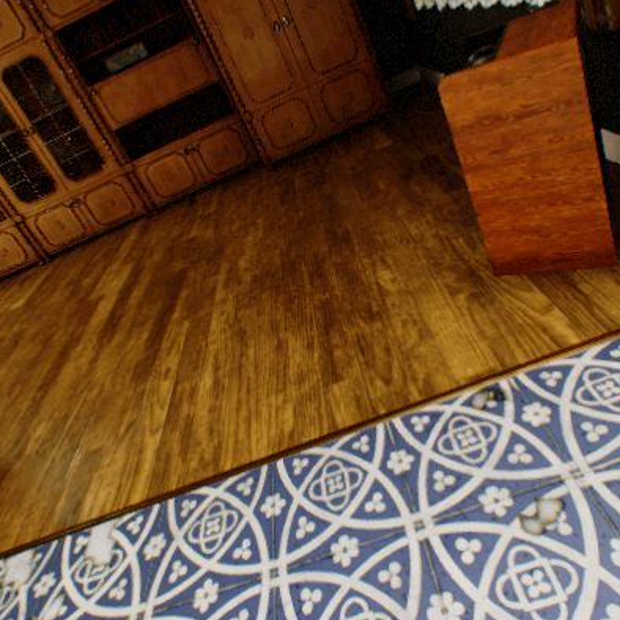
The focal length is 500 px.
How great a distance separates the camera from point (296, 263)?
308 centimetres

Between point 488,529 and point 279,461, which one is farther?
point 279,461

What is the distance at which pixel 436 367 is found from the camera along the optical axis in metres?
1.94

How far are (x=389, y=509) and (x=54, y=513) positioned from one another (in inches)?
56.4

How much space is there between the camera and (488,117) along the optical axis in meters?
1.77

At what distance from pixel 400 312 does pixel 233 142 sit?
11.4 ft

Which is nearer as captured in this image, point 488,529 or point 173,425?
point 488,529

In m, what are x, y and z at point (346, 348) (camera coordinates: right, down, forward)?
(0.16, 0.15, 2.24)

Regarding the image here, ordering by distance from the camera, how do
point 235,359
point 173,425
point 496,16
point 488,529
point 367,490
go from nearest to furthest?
point 488,529 < point 367,490 < point 173,425 < point 235,359 < point 496,16

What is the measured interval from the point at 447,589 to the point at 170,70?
4759 mm

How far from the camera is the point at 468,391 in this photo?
5.89ft

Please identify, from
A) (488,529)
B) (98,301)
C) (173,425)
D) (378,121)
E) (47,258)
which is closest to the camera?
(488,529)

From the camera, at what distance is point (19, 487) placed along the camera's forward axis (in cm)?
240

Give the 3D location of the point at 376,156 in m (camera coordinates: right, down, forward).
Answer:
(0.55, -1.28, 4.04)

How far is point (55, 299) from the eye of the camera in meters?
4.40

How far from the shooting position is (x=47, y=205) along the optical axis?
206 inches

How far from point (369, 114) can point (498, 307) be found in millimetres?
3305

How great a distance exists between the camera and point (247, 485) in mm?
1862

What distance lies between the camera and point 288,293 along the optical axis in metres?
2.82

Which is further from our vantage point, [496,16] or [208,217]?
[208,217]

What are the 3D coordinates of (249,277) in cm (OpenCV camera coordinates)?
(-39, -22, 319)

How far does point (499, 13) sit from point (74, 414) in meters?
3.43

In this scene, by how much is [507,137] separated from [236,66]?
11.1 ft
